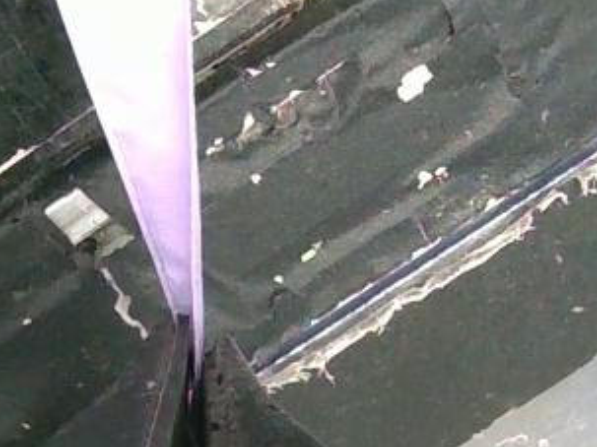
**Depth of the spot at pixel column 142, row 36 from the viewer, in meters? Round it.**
The spot at pixel column 142, row 36 sits about 0.15 meters away.

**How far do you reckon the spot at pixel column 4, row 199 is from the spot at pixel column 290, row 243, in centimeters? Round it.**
6 centimeters

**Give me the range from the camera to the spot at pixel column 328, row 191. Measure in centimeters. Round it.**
The camera is 19 centimeters from the spot at pixel column 328, row 191.

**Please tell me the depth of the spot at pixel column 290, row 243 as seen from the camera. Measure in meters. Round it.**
Estimated at 0.19 meters.

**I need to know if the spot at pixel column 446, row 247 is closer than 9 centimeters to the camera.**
No

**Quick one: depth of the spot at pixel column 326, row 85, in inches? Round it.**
Estimated at 7 inches.

